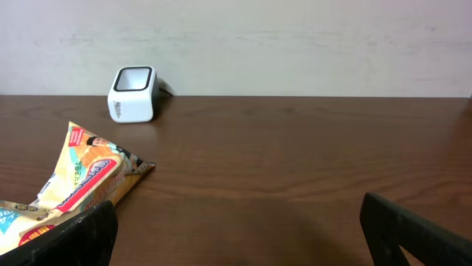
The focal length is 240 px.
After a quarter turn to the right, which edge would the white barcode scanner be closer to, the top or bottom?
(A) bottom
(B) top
B
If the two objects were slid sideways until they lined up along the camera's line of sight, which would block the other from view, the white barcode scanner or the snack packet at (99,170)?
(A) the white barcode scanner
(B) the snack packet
B
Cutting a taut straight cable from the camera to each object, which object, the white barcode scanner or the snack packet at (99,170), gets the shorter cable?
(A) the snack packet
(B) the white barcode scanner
A
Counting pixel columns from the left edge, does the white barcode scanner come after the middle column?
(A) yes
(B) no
B
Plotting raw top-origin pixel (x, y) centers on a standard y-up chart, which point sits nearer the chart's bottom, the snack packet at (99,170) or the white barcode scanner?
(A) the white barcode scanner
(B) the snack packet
A
